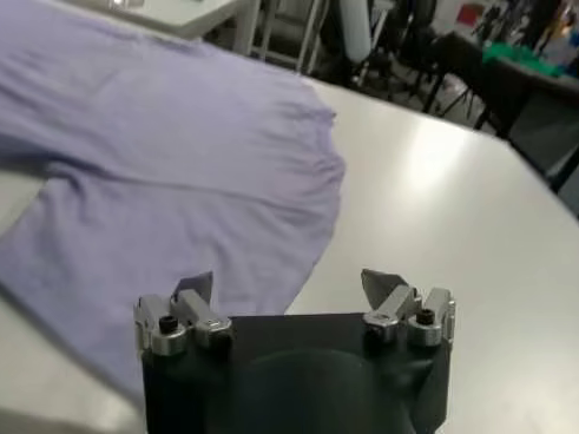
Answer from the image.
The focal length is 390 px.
Give the depth of the point at (355, 114) relative to the camera. I need it in millimeters. No need to be exact. 554 mm
Taking the point at (103, 118) as the closer one, how much farther is the point at (401, 74), in millimeters? No need to be exact. 3616 mm
Who is nearer to the camera, the point at (559, 165) or the point at (57, 224)? The point at (57, 224)
distance from camera to the point at (289, 84), in millimeters? No need to be exact. 573 mm
For this image, determine the depth of the point at (349, 56). I need it in millimeters. No need to be exact. 2208 mm
What is the true 3D distance from the point at (401, 74) to the point at (349, 56), in millimeters? No need to be exact. 2014 mm
Estimate the true distance between the point at (103, 118) and the point at (57, 224). I need it in millimeters. No need to be exact. 153 mm
